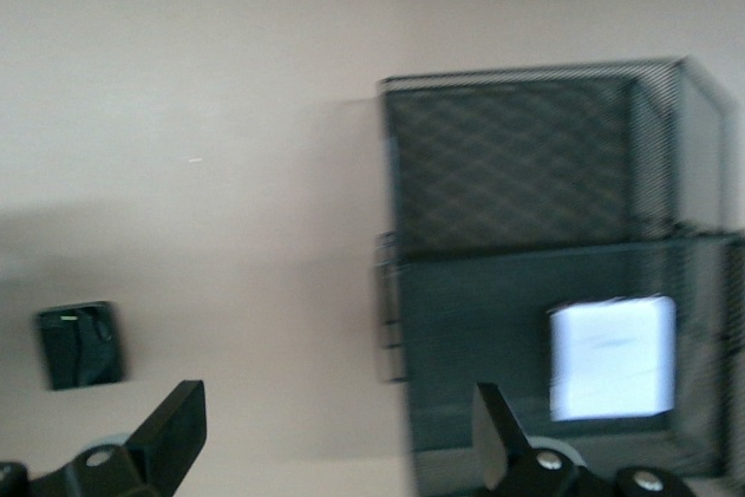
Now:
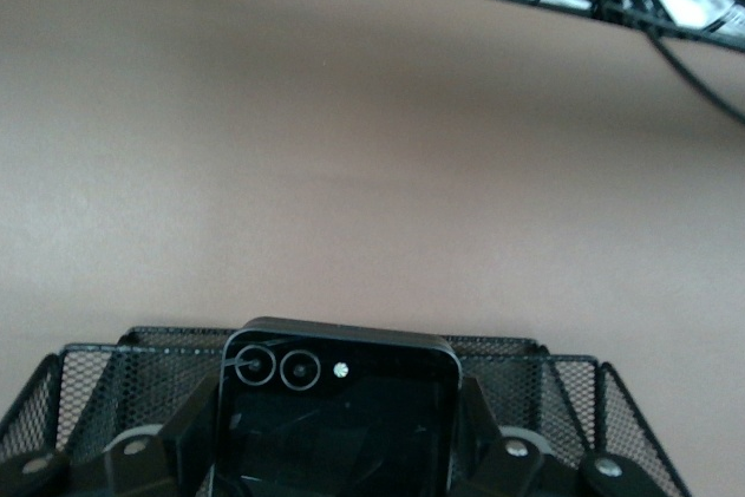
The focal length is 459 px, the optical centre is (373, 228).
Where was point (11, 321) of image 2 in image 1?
[319, 96]
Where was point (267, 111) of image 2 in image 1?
out of view
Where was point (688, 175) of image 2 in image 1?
out of view
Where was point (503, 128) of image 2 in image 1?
out of view
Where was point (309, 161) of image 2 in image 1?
out of view
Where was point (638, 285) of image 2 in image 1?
[711, 28]
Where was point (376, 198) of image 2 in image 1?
out of view
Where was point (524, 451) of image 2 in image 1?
on the gripper
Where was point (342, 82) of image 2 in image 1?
out of view
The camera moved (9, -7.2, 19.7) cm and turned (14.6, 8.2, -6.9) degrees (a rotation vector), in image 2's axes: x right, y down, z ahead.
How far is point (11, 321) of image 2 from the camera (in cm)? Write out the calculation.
Same point in image 1: (319, 96)
Lens distortion: small
Corrected for the turn = (319, 96) rotated by (-14.6, -8.2, 6.9) degrees = (264, 205)
Disparity in x = 264 - 11 = 253 px
Pixels from centre = 264 - 373 = -109 px
Depth = (focal length × move right - pixels from centre × move ahead) / disparity = (459 × 9 - (-109) × 19.7) / 253 = (4131 - (-2147.3)) / 253 = 6278.3 / 253 = 24.8 cm
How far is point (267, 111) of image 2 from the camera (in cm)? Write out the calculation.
Same point in image 1: out of view, so can't triangulate
Estimated depth ≈ 27.8 cm
